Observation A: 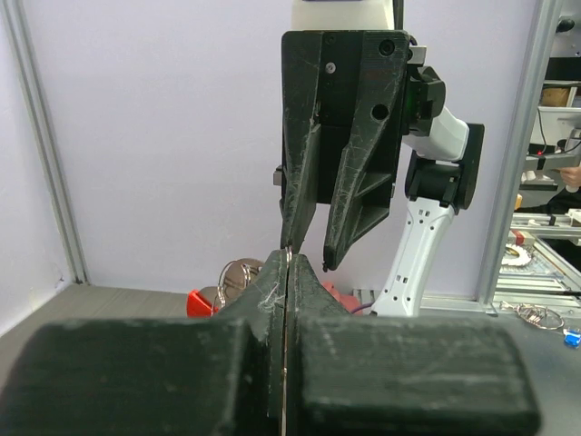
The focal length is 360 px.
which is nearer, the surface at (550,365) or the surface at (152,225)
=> The surface at (550,365)
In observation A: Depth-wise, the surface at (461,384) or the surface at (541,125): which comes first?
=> The surface at (461,384)
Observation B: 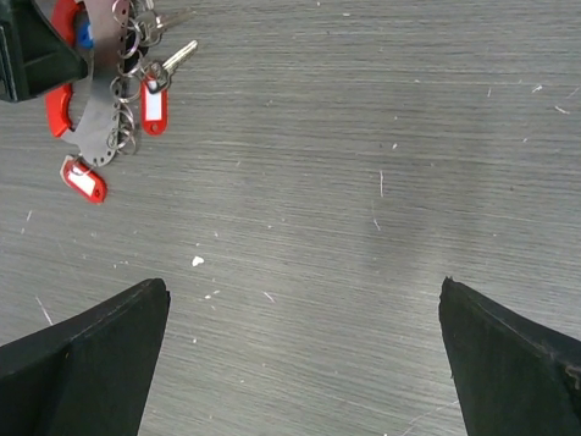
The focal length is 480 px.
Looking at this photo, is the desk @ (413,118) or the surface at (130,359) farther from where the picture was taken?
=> The desk @ (413,118)
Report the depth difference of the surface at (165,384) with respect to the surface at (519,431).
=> Approximately 297 mm
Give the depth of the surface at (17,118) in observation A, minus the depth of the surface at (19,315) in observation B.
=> 298 mm
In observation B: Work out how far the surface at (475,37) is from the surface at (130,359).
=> Approximately 259 mm
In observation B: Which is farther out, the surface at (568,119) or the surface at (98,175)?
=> The surface at (98,175)
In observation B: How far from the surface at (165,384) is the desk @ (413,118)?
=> Approximately 281 mm
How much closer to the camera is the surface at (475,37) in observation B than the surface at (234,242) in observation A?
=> 578 mm
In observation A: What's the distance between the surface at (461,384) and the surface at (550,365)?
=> Approximately 789 mm
